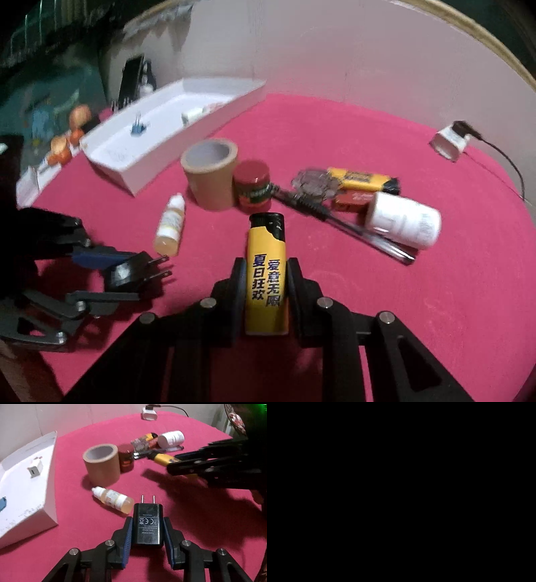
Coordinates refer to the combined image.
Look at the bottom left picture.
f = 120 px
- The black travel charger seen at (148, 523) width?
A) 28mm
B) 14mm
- A
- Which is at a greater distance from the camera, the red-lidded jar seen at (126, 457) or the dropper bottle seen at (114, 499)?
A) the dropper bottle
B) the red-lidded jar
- B
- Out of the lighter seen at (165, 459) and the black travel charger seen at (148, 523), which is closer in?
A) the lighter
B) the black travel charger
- B
